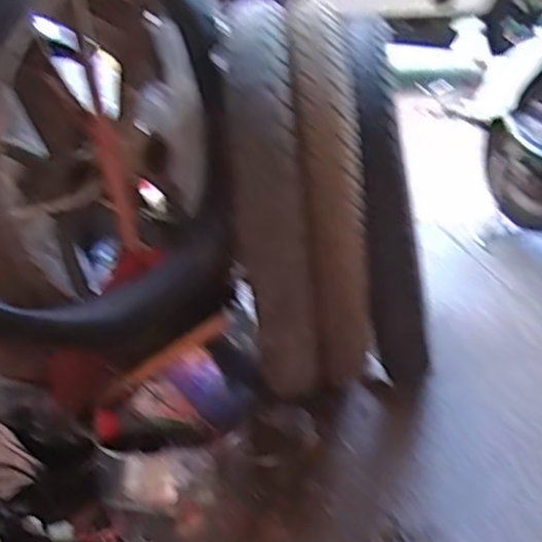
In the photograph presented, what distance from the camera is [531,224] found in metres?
1.67

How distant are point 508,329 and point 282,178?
66.5cm

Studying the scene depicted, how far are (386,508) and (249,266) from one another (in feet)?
1.38

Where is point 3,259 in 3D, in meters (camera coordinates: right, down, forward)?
(-0.344, -0.013, 0.843)

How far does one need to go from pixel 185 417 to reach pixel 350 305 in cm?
31.0

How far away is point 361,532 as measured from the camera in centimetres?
92.4

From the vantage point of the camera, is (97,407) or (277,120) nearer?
(277,120)

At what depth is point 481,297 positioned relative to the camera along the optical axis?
53.77 inches

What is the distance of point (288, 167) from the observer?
2.713 feet

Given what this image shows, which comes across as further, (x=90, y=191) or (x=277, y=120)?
(x=90, y=191)

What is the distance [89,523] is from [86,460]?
0.290 ft

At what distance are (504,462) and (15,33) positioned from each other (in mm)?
950

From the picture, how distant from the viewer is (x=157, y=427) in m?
0.94

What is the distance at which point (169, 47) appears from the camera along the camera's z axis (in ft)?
3.41

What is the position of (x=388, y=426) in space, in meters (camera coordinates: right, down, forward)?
(0.200, 0.270, 1.133)

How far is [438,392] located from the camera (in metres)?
1.18

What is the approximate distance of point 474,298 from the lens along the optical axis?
1368mm

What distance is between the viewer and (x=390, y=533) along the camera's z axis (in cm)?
92.3

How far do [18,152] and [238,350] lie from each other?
448 mm

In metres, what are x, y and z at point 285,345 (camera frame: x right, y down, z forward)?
(0.018, 0.102, 0.886)

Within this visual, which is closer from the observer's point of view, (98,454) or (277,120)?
(277,120)
